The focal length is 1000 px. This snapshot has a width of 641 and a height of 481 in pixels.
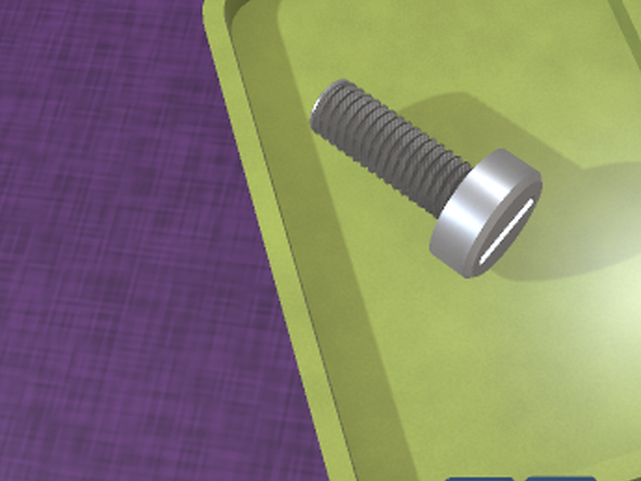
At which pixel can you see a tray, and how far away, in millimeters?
[595, 281], 299 millimeters

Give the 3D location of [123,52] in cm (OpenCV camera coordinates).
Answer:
(-6.8, -6.6, 35.9)

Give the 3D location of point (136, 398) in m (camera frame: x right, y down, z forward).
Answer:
(-0.056, 0.048, 0.308)

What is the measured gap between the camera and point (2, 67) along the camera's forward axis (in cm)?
36.4

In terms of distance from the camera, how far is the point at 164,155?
1.118 feet

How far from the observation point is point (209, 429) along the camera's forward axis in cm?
30.1

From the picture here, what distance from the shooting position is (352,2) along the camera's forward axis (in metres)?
0.351

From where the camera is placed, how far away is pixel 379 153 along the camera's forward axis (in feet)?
0.974

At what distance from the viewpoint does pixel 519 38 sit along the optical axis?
13.25 inches

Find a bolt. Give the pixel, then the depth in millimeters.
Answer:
(433, 177), 292 millimeters

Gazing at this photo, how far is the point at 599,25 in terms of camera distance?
33.4 centimetres

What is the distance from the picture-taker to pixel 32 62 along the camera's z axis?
1.190 ft
